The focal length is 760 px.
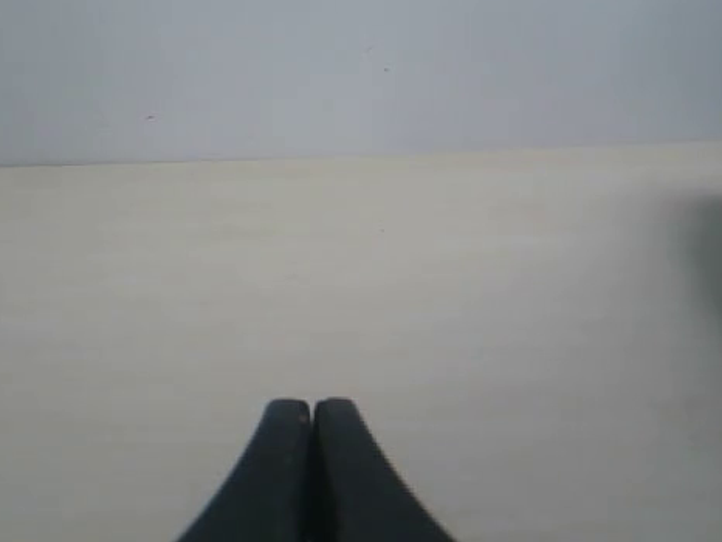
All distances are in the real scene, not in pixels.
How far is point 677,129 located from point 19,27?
0.579 m

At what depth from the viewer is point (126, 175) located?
25.99 inches

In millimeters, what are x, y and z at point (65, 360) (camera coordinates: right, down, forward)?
(-172, 52, 439)

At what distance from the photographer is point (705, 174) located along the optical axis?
66.2 cm

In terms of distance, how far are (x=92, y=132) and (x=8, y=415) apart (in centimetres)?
34.1

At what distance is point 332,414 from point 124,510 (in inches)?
10.70

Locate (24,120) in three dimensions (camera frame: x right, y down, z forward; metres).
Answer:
(-0.298, -0.134, 0.657)

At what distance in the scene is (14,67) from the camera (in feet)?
2.065

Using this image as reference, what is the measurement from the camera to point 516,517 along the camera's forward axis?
1.152ft

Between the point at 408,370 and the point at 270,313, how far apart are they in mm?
100

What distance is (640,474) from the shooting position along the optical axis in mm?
375

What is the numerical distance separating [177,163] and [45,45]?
147 mm

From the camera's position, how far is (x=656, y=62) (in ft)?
2.206

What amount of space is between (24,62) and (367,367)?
416 millimetres

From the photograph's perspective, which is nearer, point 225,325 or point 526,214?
point 225,325

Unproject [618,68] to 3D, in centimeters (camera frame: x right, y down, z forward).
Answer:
(22.1, -17.4, 67.3)

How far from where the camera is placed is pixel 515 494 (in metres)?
0.362

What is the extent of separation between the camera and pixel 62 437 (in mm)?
387

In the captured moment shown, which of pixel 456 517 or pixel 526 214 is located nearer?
pixel 456 517

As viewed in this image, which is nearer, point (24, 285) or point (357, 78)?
point (24, 285)

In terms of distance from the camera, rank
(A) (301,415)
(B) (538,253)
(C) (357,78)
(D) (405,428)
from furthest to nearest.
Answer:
(C) (357,78) → (B) (538,253) → (D) (405,428) → (A) (301,415)

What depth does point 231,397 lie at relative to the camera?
414mm

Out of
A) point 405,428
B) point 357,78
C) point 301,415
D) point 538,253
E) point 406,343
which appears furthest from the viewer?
point 357,78
